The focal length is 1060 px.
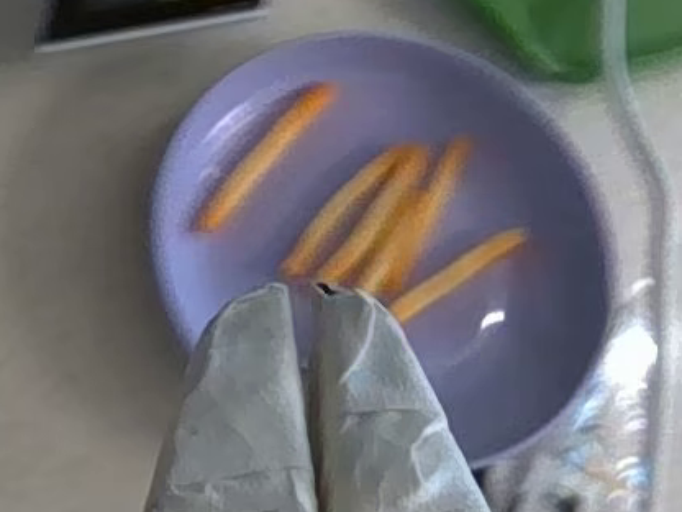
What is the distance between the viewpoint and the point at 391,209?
456 mm

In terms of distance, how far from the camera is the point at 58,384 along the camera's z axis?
388 millimetres

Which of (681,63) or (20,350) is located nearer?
(20,350)

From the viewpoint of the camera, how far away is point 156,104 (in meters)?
0.44

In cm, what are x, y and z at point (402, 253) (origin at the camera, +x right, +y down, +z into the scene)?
(2.4, 0.0, 45.0)

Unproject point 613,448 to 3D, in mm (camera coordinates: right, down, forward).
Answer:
(113, 81, 455)

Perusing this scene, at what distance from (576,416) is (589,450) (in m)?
0.01

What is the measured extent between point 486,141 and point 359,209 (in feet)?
0.22

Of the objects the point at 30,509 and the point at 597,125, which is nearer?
the point at 30,509

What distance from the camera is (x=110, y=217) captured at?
41.9 centimetres

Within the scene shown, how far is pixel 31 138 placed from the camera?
421 millimetres

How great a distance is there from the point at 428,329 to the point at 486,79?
11.4cm

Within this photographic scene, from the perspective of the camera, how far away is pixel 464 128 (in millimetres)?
482

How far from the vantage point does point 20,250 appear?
0.40 metres

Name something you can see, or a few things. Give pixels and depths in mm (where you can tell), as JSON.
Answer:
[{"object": "cable", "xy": [659, 327]}, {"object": "plate", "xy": [536, 327], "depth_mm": 462}]

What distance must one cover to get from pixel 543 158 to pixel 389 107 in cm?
7.1

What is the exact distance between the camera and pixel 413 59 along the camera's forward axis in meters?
0.47
